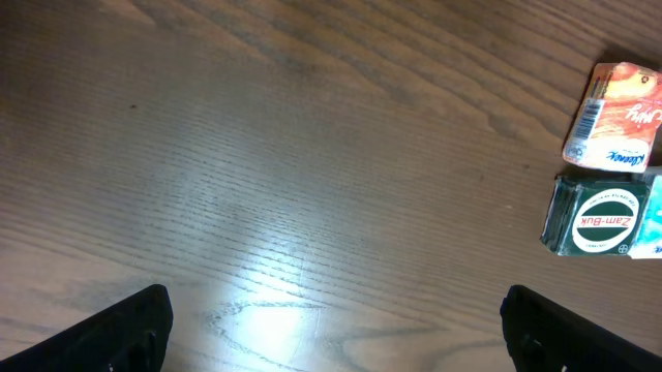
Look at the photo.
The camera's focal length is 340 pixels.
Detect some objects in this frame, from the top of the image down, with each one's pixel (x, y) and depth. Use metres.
orange Kleenex tissue pack: [618, 120], 0.235 m
green Zam-Buk box: [591, 217], 0.263 m

